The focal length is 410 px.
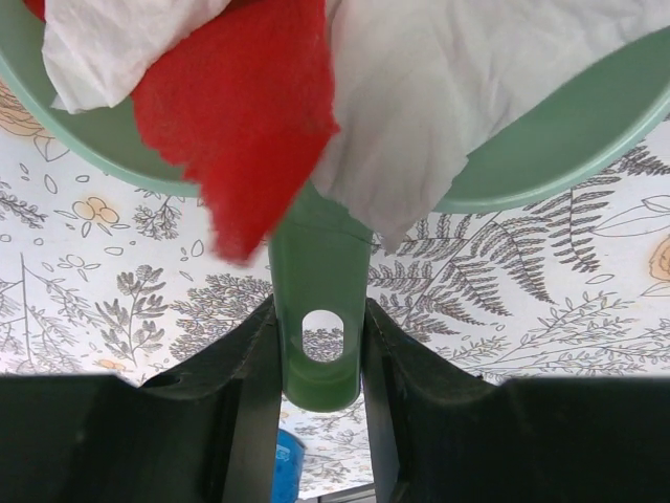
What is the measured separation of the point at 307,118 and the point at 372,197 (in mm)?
22

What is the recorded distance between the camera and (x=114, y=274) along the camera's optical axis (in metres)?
0.188

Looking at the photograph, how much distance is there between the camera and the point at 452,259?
0.157m

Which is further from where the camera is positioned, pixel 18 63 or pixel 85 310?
pixel 85 310

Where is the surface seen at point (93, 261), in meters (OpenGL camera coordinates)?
(-0.104, -0.003, -0.182)

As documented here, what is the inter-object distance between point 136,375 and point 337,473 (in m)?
0.218

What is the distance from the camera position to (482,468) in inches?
1.19

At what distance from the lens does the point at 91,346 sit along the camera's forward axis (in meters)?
0.245

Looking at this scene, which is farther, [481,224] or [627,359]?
[627,359]

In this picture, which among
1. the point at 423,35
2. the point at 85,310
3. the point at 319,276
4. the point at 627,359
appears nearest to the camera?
the point at 423,35

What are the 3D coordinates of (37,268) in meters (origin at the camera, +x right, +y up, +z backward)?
(-0.137, -0.006, -0.192)

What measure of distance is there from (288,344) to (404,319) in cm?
10.3

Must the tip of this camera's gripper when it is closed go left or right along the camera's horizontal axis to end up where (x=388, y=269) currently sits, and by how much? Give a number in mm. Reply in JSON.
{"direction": "right", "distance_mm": 26}

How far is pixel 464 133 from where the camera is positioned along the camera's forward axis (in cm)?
8.2

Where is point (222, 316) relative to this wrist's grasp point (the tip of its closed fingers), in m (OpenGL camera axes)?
(-0.051, -0.013, -0.055)

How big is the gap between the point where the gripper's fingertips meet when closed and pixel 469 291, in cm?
6.4

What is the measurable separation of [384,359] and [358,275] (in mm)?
30

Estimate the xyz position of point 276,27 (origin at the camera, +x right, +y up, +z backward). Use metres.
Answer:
(-0.009, 0.042, -0.075)

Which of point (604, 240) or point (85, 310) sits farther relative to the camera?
point (85, 310)

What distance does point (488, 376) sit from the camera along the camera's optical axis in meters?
0.221

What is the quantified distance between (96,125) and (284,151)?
4.9 centimetres

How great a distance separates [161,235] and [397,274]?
0.316 feet

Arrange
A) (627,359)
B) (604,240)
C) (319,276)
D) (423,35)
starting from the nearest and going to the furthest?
(423,35), (319,276), (604,240), (627,359)

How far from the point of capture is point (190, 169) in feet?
0.262

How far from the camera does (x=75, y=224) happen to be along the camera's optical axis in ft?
0.545

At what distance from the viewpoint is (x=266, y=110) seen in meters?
0.076

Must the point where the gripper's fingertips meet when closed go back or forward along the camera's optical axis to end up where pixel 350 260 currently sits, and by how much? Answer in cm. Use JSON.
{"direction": "back", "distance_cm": 3.9}
